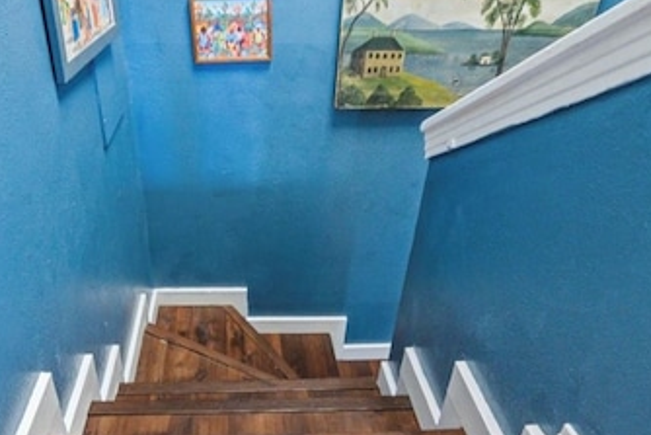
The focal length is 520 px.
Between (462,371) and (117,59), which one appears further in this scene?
(117,59)

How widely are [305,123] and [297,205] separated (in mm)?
445

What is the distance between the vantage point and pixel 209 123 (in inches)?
98.9

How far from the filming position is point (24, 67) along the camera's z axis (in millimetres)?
1073

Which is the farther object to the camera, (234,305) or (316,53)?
(234,305)

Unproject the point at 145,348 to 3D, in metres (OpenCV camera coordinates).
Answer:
(-0.88, 0.63, 2.36)

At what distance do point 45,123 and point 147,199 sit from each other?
147cm

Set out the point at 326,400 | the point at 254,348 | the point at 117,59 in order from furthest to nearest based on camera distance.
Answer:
the point at 254,348, the point at 117,59, the point at 326,400

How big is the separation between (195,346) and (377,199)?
4.00 ft

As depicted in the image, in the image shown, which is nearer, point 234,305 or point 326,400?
point 326,400

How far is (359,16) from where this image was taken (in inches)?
91.5

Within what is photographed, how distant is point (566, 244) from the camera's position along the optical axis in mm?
1033

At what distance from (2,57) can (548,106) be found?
3.51ft

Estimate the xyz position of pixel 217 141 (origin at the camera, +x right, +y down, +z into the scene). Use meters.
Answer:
(-0.55, -0.37, 2.56)

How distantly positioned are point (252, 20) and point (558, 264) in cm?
173

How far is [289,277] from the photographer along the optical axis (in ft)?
9.86

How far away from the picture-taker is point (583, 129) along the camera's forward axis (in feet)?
3.28

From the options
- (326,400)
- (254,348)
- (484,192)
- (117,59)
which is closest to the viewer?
(484,192)

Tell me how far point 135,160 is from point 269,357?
1240 mm

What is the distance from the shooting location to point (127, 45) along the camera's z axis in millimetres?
2238

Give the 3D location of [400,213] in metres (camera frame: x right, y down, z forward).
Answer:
(0.38, -0.01, 2.90)

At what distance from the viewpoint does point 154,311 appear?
2791 millimetres

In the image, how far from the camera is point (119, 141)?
2122 millimetres
